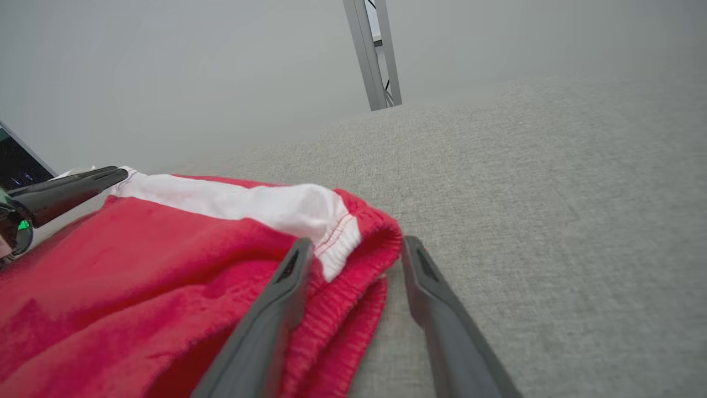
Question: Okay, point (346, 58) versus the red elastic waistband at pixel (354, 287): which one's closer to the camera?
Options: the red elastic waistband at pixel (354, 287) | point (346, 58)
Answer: the red elastic waistband at pixel (354, 287)

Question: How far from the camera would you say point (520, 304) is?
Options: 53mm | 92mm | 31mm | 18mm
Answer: 92mm

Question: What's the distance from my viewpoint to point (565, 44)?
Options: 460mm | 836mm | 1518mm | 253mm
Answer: 460mm

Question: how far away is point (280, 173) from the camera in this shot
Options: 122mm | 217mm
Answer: 217mm

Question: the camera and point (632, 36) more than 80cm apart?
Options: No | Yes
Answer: No

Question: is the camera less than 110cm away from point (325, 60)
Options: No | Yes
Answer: Yes

